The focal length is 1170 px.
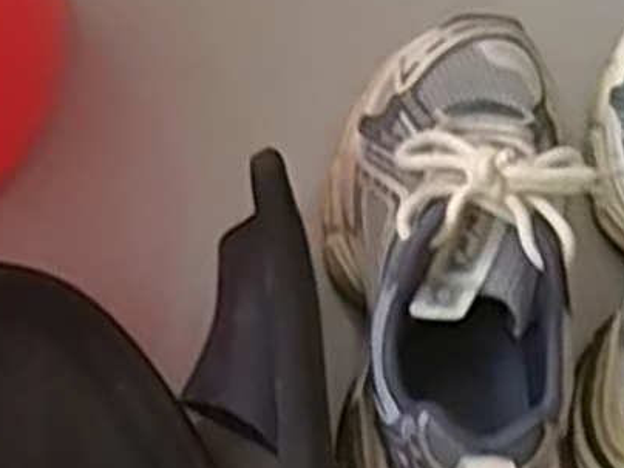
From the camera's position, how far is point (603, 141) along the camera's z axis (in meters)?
0.642

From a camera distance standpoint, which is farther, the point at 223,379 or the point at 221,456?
the point at 221,456

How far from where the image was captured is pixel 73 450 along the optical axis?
1.687ft

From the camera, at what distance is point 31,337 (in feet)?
1.695

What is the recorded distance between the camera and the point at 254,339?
50.0 centimetres

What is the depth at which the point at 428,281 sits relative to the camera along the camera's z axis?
522mm

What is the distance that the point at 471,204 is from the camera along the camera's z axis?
1.783 ft

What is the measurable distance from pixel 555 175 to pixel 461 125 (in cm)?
6.9

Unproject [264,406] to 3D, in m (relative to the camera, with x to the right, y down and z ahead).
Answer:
(-0.020, 0.073, 0.490)

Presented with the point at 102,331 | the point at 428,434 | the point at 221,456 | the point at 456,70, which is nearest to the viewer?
the point at 428,434

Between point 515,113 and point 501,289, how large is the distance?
0.101m

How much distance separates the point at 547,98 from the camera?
59.4cm

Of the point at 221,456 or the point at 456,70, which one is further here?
the point at 221,456

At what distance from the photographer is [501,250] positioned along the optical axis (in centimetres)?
52.8

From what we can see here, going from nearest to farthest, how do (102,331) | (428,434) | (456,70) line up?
(428,434)
(102,331)
(456,70)

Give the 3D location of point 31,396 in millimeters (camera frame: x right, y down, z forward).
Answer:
(-122, 71, 511)

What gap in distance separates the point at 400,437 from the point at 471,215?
0.116 metres

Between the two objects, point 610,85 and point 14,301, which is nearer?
point 14,301

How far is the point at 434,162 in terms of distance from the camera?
21.40 inches

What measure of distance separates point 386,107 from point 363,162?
0.106 ft

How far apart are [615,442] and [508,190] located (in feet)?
0.429

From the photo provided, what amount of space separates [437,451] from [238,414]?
0.085m

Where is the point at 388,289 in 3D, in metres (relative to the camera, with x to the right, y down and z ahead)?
(0.034, 0.025, 0.516)
